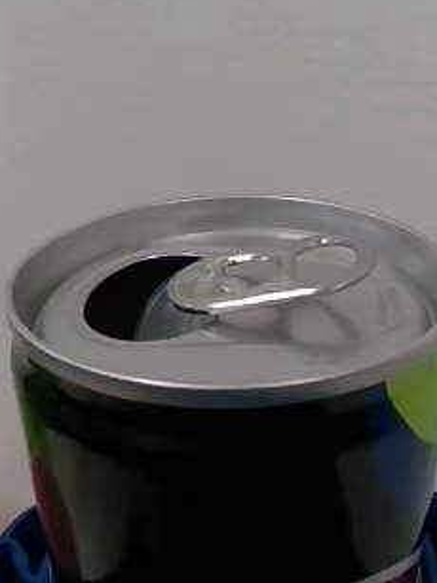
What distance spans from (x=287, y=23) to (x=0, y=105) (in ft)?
0.310

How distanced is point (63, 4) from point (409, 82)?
0.098 m

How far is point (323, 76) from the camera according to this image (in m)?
0.182

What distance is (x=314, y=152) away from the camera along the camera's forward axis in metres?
0.190

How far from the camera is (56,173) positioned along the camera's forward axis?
22.6 cm

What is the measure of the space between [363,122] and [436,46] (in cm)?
2.5

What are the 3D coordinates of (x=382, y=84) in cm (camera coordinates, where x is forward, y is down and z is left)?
(17.7, -5.0, -3.9)

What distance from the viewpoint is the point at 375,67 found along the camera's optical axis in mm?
176

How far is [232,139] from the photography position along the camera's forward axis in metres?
0.198

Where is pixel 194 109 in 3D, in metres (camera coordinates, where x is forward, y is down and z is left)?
(0.199, -0.049, 0.006)

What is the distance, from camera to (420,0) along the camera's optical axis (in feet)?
0.546

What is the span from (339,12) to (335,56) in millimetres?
10

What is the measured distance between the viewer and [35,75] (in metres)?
0.216

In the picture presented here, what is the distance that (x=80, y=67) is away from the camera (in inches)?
8.23

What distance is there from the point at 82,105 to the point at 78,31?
0.068 feet

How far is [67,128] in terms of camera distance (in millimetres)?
219

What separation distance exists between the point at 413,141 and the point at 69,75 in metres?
0.099

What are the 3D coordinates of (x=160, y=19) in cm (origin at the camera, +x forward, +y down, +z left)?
(19.4, -7.2, 1.5)
